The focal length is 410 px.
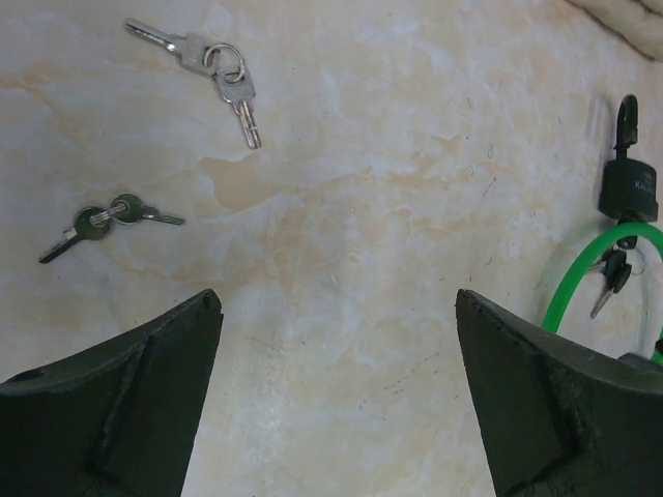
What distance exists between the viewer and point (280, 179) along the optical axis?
21.7cm

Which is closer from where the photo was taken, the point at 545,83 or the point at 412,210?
the point at 412,210

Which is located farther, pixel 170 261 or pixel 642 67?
pixel 642 67

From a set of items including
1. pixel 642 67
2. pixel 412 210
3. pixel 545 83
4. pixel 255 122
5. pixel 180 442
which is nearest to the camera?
pixel 180 442

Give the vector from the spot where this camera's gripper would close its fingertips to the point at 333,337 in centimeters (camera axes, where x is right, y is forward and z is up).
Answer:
(-0.3, 8.6, -3.2)

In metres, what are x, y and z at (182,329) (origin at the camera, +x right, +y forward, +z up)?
(-0.044, 0.114, -0.023)

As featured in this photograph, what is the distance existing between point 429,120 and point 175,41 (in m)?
0.158

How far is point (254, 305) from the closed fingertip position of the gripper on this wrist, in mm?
77

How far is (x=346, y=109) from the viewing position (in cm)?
23.6

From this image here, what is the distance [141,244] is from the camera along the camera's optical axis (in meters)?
0.185

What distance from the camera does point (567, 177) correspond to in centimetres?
34.3

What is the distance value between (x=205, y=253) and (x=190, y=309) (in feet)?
0.266

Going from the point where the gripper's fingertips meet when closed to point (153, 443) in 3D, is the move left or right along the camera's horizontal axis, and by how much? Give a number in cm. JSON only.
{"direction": "left", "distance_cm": 4.5}

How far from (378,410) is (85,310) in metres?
0.173

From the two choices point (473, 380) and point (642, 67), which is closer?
point (473, 380)

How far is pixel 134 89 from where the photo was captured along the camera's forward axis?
182 millimetres

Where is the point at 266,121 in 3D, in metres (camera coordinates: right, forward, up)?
(-0.037, 0.213, 0.067)

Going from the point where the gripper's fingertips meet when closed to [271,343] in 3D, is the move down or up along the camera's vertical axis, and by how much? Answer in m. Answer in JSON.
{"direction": "down", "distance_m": 0.031}

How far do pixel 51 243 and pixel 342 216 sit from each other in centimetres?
14.2

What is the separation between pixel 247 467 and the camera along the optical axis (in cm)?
21.2

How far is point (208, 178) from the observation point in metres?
0.199

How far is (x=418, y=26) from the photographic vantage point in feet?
0.853

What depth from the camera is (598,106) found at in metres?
0.363

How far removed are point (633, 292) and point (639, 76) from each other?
215mm

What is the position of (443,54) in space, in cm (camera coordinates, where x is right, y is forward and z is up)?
(7.2, 27.1, 13.2)

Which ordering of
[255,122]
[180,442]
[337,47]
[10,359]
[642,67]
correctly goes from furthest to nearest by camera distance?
1. [642,67]
2. [337,47]
3. [255,122]
4. [10,359]
5. [180,442]

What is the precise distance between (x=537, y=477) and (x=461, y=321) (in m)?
0.060
